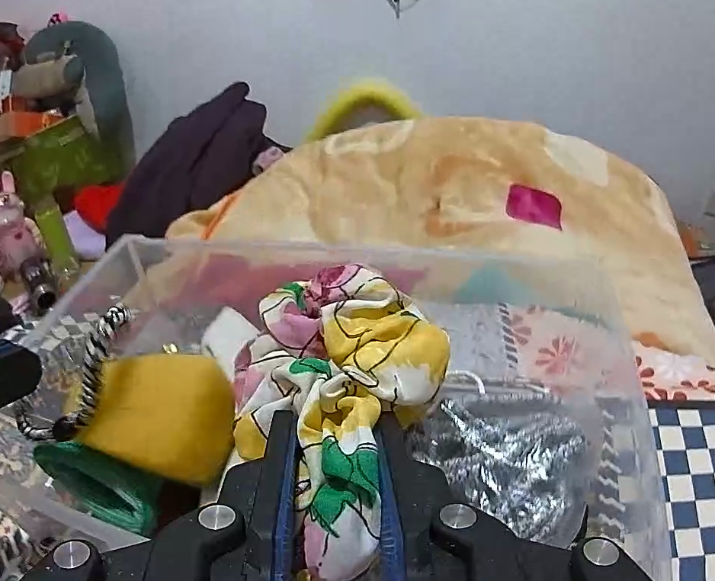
Looking at the spot at (333,17) and the spot at (327,330), the camera sits closer to the spot at (327,330).
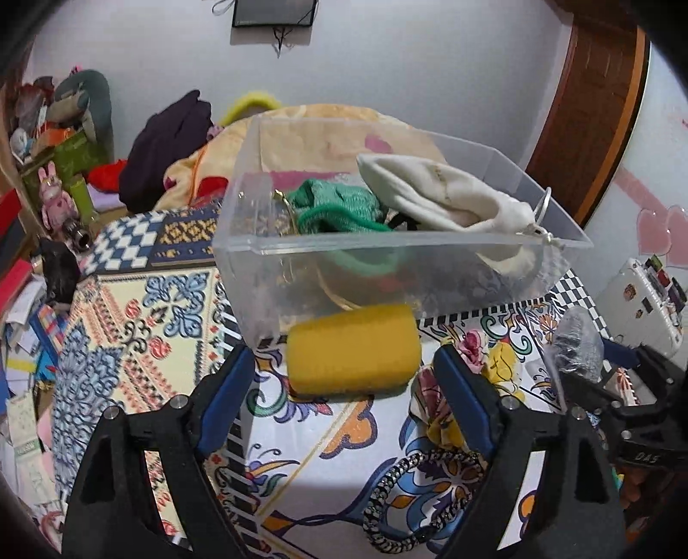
Looking at the spot at (216,358) and the spot at (440,68), the camera sits closer to the spot at (216,358).
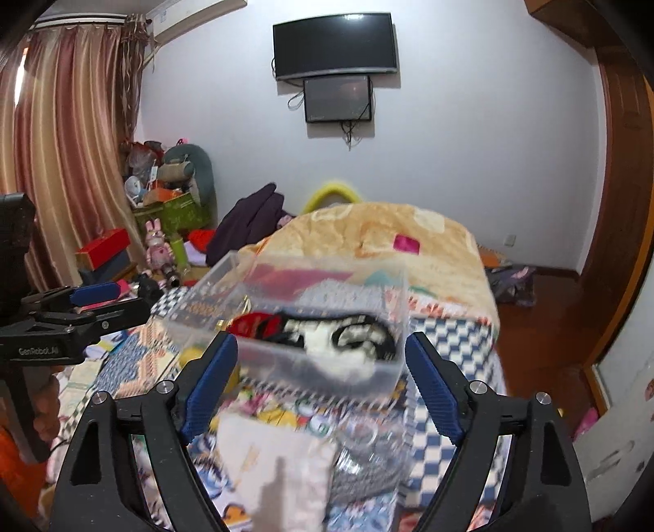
Looking at the spot at (404,437) and the spot at (377,110), the camera sits closer to the spot at (404,437).
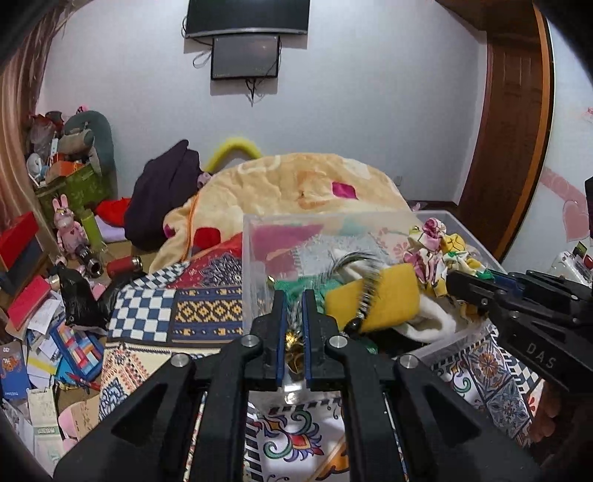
Looking at the spot at (119,181) and the spot at (217,69), the camera sits closer to the spot at (217,69).
